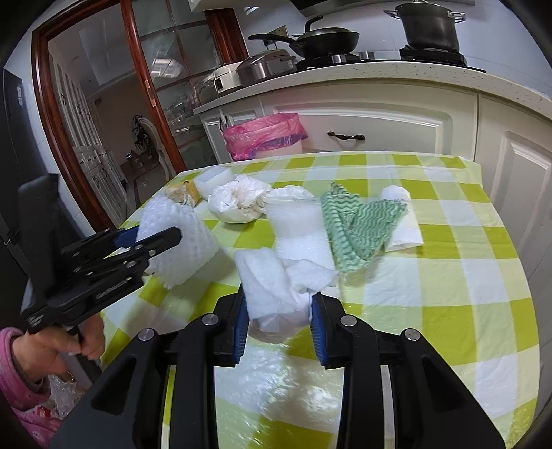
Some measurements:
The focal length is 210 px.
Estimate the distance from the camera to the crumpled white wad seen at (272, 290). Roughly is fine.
about 9 cm
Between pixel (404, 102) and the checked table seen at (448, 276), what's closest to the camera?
the checked table seen at (448, 276)
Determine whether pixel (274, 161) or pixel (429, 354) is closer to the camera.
pixel (429, 354)
